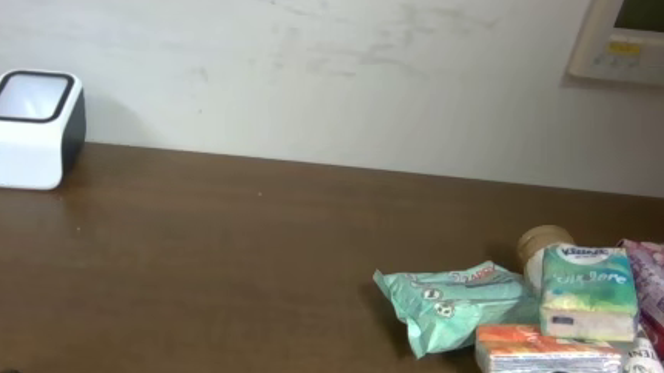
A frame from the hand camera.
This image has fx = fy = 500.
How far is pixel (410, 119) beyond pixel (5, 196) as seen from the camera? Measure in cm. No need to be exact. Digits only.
17
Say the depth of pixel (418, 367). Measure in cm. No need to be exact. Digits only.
34
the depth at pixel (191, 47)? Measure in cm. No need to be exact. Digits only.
56
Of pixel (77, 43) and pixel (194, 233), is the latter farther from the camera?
No.
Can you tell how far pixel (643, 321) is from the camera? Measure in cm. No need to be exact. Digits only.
40
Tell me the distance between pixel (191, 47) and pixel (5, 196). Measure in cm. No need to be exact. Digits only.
25
